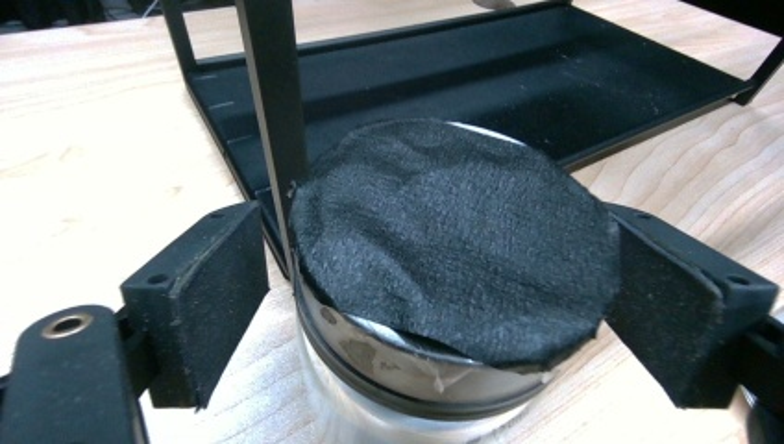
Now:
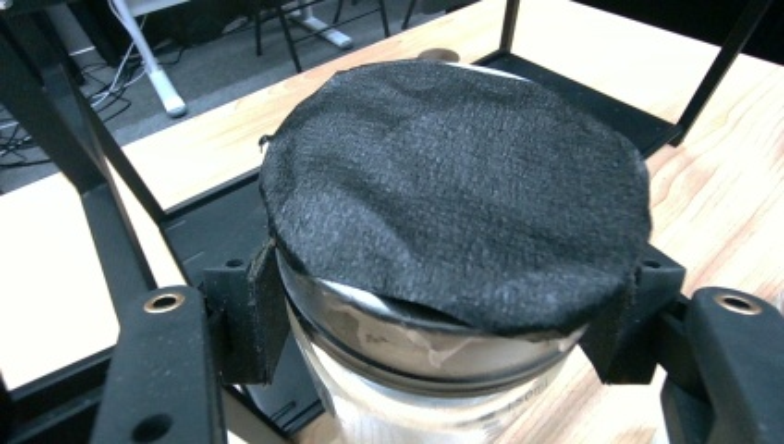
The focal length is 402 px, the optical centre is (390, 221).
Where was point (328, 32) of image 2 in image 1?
hidden
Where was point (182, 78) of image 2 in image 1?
hidden
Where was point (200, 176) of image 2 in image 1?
[234, 52]
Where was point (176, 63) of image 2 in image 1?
hidden
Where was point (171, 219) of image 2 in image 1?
[201, 71]
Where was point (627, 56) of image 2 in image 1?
[687, 31]
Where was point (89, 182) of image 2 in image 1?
out of view
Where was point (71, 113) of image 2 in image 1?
out of view
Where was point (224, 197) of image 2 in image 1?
hidden
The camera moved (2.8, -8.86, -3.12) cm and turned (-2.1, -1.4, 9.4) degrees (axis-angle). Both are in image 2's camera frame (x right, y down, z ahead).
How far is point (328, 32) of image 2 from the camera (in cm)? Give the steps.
In image 1: hidden, so can't triangulate
Depth ~ 185.8 cm
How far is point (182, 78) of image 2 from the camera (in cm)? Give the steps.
In image 1: hidden, so can't triangulate
Depth ~ 176.3 cm
